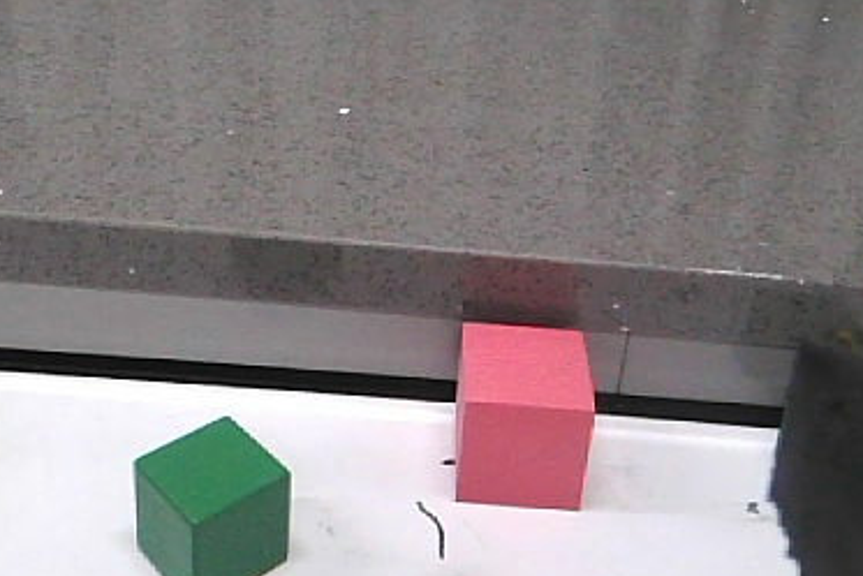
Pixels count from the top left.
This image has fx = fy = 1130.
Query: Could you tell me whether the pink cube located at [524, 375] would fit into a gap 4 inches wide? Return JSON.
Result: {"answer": true}
